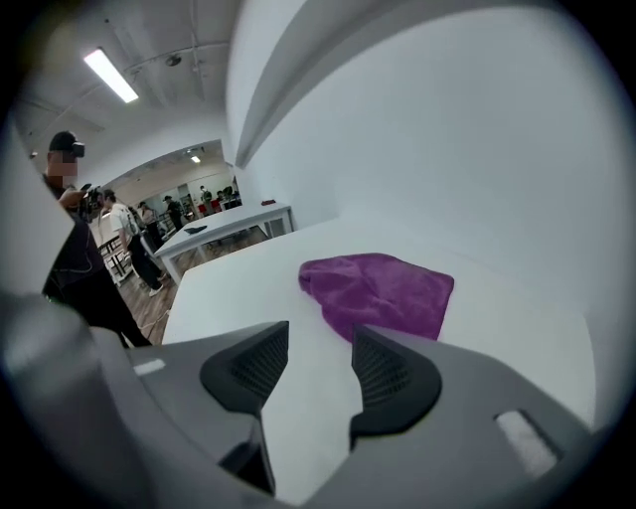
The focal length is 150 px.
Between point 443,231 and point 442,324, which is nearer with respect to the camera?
point 442,324

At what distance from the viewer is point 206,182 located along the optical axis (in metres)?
3.52

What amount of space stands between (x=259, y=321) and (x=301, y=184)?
0.72 meters

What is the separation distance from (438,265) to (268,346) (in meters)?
0.33

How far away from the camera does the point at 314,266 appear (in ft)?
0.99

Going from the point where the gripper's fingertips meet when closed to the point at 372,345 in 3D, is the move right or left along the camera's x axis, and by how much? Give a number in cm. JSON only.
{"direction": "right", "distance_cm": 3.3}

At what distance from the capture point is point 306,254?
1.229ft

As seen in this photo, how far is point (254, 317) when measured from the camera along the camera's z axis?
0.714ft

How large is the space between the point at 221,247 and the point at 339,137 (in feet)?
9.59

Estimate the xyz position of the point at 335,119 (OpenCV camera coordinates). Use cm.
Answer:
(4.5, -43.5, 40.2)

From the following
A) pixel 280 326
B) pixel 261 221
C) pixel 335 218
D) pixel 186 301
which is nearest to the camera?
pixel 280 326

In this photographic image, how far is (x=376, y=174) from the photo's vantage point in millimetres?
368

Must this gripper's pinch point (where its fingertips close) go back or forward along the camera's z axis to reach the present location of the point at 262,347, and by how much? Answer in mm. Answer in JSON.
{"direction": "back", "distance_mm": 40}

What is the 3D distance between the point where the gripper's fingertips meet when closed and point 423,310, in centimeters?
16.8

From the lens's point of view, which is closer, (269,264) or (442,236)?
(442,236)

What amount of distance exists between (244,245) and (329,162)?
2.35 meters

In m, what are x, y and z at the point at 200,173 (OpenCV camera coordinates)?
(-3.500, -2.222, 3.313)

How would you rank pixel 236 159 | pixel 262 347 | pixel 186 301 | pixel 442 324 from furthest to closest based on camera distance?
pixel 236 159, pixel 186 301, pixel 442 324, pixel 262 347

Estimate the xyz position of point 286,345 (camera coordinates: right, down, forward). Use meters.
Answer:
(-0.025, 0.068, 0.095)

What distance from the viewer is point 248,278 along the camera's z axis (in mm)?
314

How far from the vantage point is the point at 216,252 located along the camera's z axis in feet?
7.81

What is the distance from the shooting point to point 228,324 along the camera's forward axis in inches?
8.14

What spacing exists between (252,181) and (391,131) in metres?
2.07

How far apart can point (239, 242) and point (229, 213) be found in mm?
1483

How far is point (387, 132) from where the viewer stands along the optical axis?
28.8 cm

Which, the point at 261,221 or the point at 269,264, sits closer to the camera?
the point at 269,264

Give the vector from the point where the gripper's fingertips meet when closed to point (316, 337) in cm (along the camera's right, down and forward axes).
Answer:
(0.0, 6.1, 7.3)
